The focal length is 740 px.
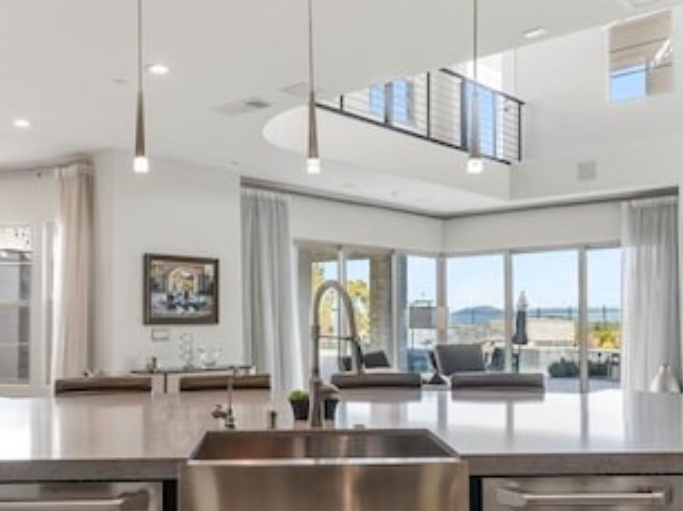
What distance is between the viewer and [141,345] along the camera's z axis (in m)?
6.89

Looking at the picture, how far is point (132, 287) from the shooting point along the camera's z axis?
685 cm

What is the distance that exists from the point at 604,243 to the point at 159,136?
19.1 feet

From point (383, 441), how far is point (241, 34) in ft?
8.90

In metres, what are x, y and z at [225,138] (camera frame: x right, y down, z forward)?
(-1.02, -1.01, 6.52)

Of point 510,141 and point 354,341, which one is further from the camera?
point 510,141

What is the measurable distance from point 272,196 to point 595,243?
4.16m

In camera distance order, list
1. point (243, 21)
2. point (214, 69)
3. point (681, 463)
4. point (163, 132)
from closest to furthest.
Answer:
point (681, 463) < point (243, 21) < point (214, 69) < point (163, 132)

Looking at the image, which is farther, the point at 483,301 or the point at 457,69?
the point at 483,301

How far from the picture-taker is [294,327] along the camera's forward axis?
8.64 meters

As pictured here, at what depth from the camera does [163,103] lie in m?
5.49

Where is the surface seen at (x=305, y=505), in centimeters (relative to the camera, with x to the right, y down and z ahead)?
(-9, 63, 183)

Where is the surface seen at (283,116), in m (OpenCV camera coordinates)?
(-0.53, -1.23, 6.71)

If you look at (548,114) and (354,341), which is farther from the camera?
(548,114)

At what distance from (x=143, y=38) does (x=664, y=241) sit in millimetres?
6606

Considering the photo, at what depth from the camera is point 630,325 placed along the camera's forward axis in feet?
28.9

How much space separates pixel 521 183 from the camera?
924 cm

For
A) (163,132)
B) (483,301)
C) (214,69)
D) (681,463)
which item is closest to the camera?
(681,463)

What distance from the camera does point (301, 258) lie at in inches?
358

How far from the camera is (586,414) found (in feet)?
8.97

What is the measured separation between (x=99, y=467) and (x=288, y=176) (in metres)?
6.37

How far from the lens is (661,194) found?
8781 mm

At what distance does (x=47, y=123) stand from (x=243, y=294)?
9.53 ft
